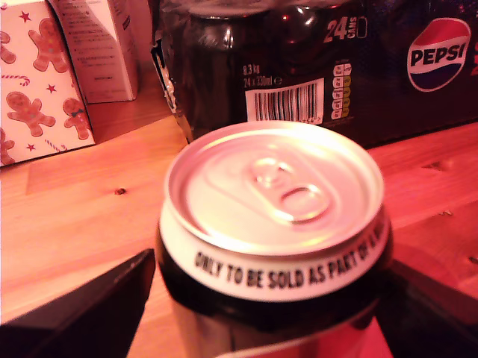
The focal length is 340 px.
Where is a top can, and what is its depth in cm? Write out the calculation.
Position in the image: (278, 188)
Opposite edges: (166, 188), (383, 188)
Size in pixels = 383 - 166 = 217 px
Physical size ≈ 5.0 cm
Depth = focal length · physical size / size in pixels = 340 · 5.0 / 217 = 7.8 cm
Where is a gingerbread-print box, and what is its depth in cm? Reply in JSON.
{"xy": [43, 121], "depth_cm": 28.8}
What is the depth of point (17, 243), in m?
0.226
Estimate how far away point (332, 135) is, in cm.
9.6
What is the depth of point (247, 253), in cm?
6.7
